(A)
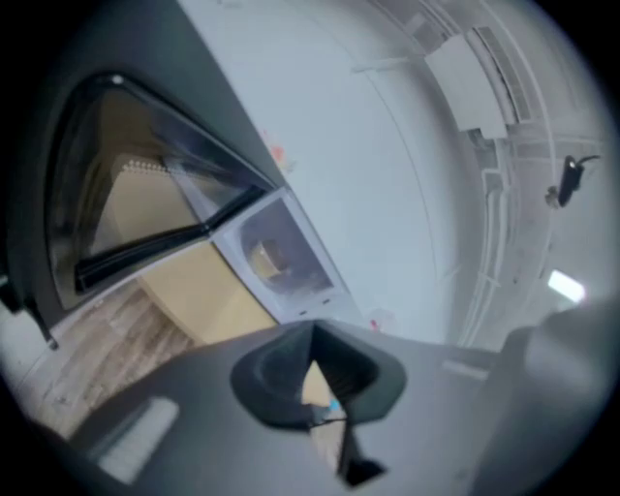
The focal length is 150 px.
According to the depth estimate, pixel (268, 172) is 0.5 feet from the camera.
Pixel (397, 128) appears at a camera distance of 3.2 feet.
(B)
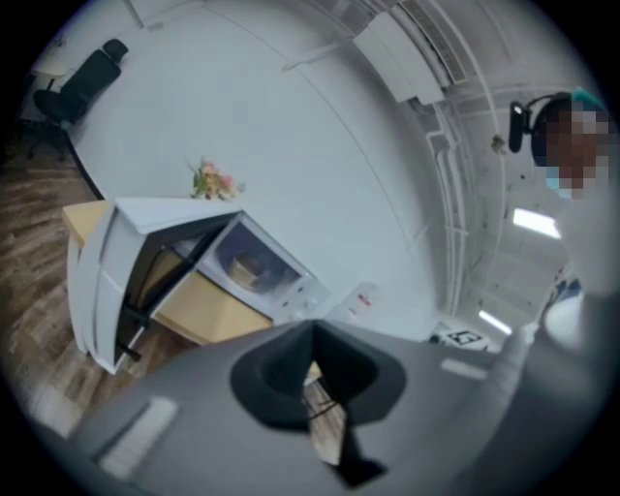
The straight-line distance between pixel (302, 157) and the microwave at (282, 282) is 3.4 feet.
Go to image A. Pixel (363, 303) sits 4.7 feet from the camera.
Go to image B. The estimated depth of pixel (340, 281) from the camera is 5.1 feet.
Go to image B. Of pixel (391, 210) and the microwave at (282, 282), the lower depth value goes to the microwave at (282, 282).
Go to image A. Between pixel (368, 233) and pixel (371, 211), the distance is 0.6 feet.
